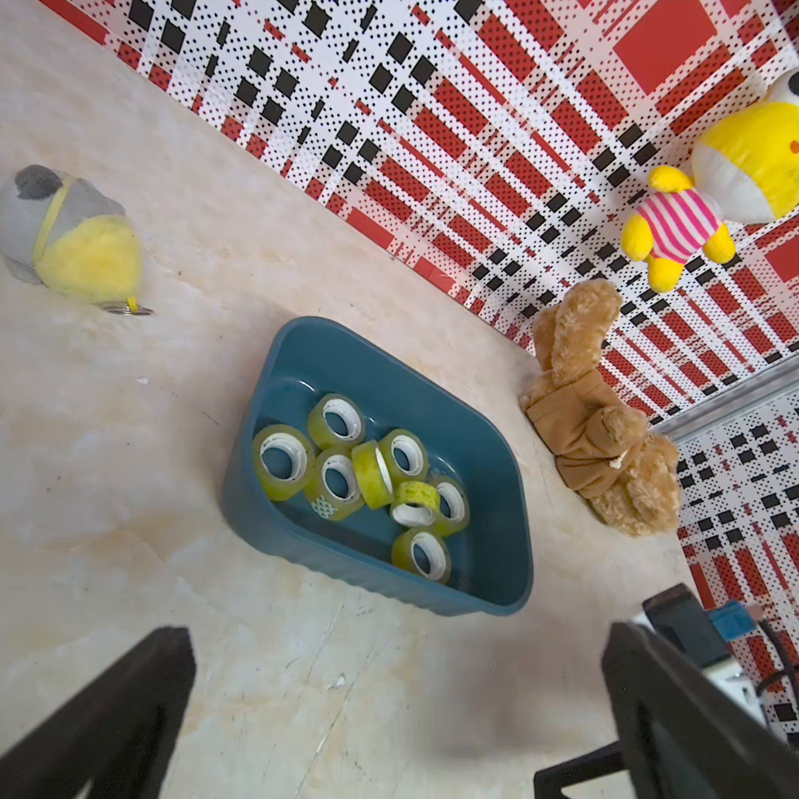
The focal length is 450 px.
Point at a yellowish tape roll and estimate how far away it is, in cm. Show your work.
Position in the image: (277, 437)
Edge pixels: (266, 427), (299, 490)
Size in the image = sqrt((299 - 266)^2 + (490 - 427)^2) = 71 px
Physical size: about 4.8 cm
Distance = focal length * physical size / size in the image = 450 * 4.8 / 71 = 30.4 cm
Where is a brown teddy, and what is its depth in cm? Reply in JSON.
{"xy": [614, 459], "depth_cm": 52.5}
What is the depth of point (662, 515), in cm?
49.9
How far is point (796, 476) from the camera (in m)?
0.71
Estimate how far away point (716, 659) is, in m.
0.21
